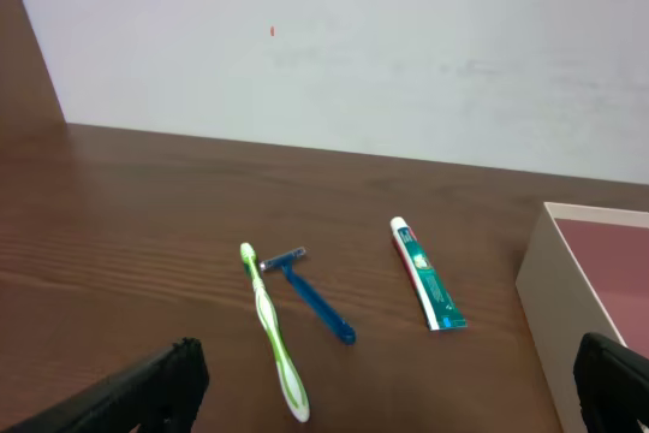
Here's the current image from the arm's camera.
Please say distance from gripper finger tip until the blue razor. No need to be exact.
around 29 cm
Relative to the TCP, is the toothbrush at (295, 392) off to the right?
no
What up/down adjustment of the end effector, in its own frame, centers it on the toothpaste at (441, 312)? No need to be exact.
14 cm down
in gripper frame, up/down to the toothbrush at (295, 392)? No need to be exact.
14 cm down
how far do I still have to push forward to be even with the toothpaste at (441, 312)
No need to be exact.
around 19 cm
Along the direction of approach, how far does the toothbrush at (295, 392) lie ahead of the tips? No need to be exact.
around 10 cm
